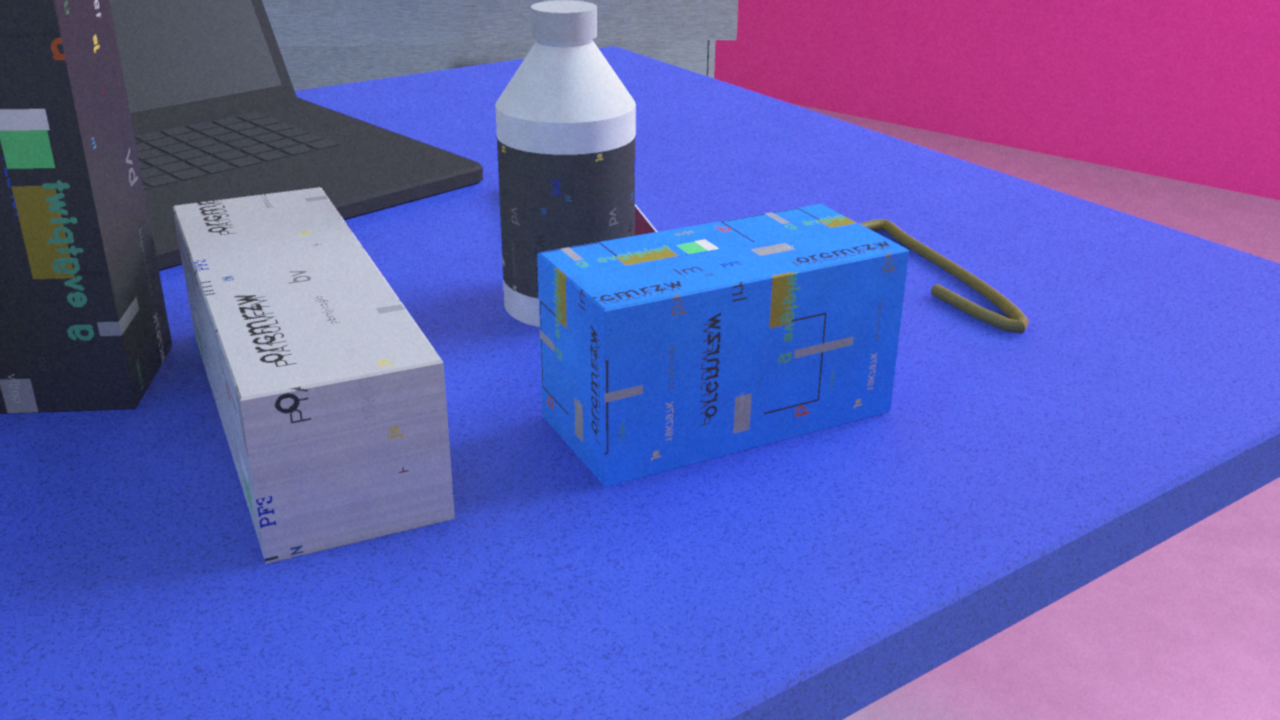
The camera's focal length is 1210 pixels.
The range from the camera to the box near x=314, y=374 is 0.40 m.
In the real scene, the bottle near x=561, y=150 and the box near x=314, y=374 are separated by 0.19 m, point to point.
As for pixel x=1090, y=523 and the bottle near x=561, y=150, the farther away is the bottle near x=561, y=150.
